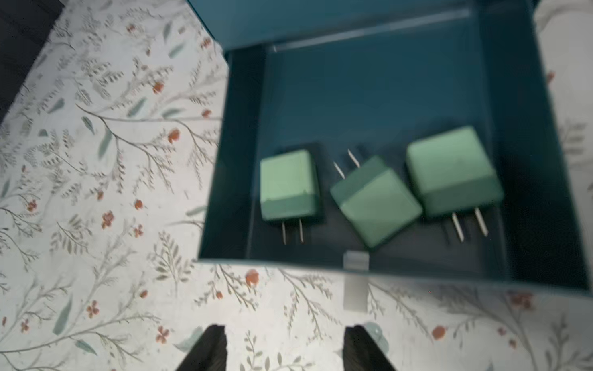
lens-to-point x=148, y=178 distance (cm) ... 27.6
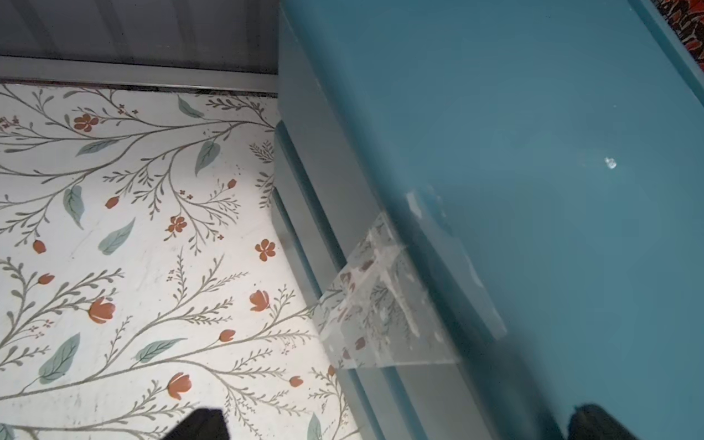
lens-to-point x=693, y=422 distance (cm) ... 10.2
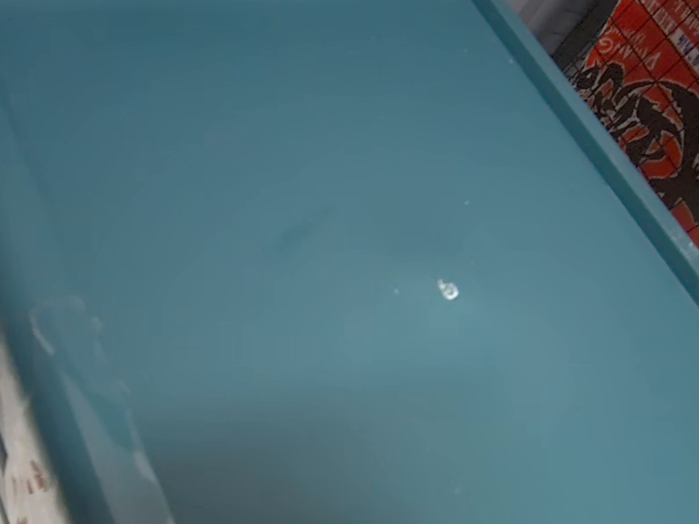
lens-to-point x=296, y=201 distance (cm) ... 13.6
